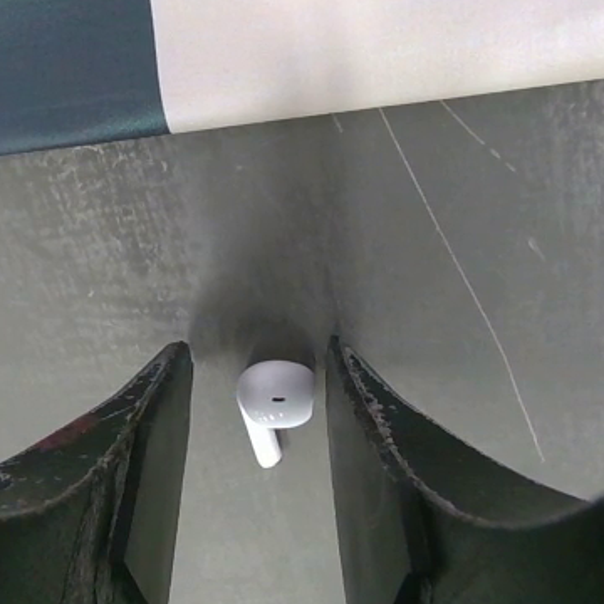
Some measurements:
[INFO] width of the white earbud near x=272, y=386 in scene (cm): 1.5
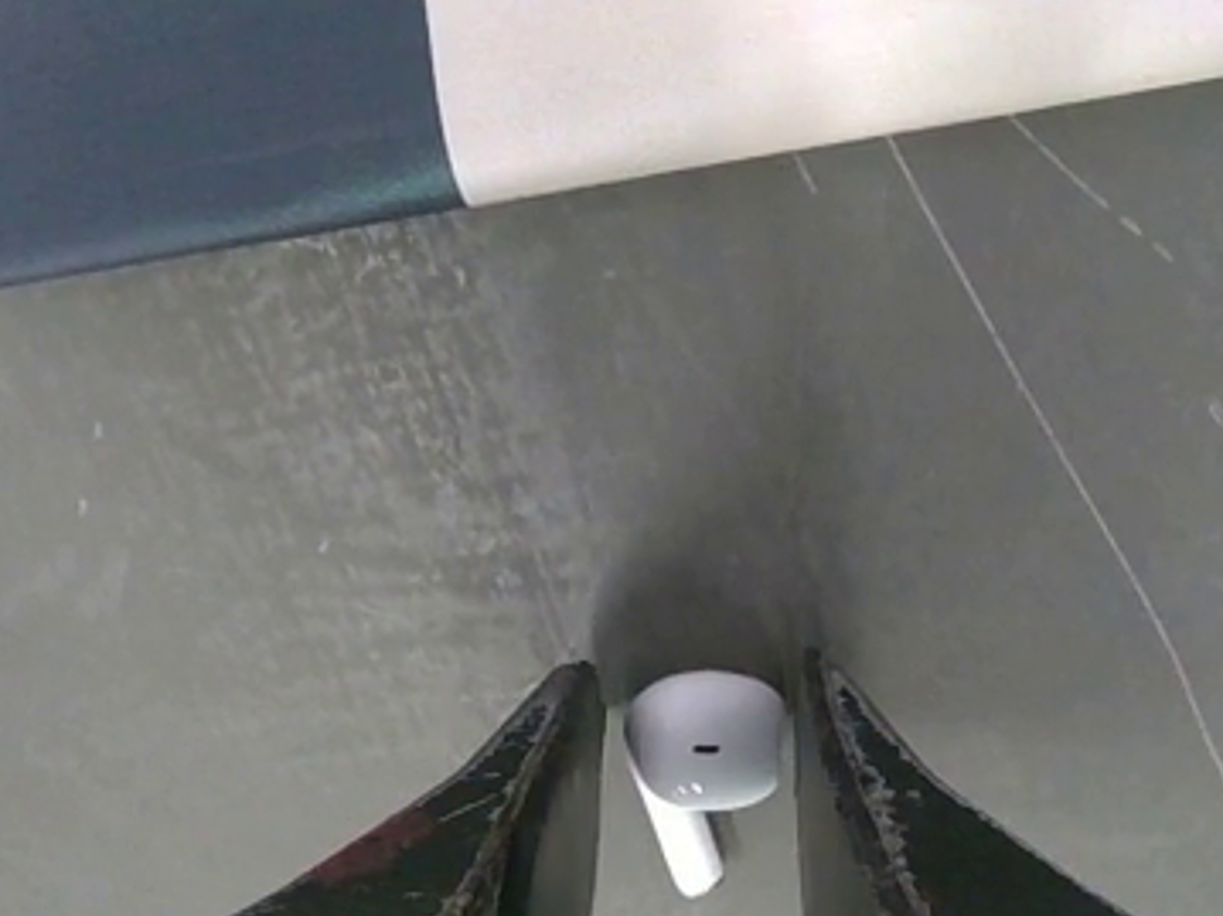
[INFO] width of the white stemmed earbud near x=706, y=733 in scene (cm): 1.5
